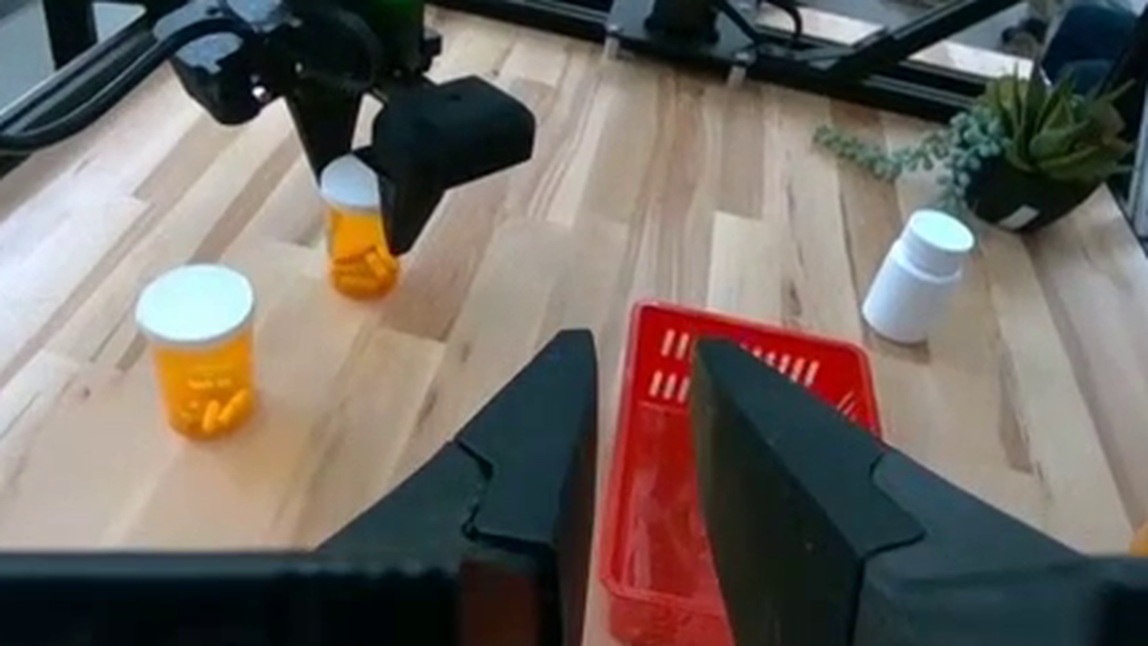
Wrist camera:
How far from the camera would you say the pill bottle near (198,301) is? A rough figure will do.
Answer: About 36 centimeters
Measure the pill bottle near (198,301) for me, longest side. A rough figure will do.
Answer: About 8 centimeters
